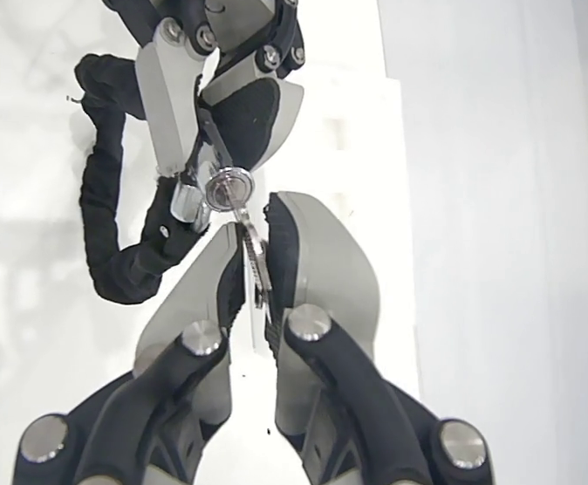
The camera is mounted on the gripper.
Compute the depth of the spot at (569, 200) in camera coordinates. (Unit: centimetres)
roughly 215 cm
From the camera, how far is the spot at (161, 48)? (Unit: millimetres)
roughly 143 mm
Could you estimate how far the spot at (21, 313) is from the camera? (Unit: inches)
roughly 13 in
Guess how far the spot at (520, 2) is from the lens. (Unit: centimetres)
roughly 193 cm
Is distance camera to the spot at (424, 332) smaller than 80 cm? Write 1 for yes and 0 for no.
0
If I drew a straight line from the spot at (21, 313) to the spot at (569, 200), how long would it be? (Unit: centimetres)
roughly 246 cm
